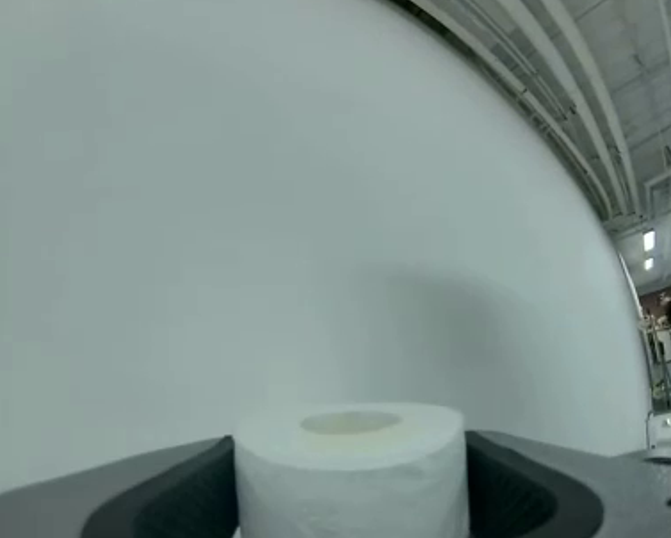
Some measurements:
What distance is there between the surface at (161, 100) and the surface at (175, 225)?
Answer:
117 mm
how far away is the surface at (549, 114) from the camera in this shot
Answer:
1271 mm
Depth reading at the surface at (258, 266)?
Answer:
172 mm
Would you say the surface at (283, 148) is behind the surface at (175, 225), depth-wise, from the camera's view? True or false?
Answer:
true
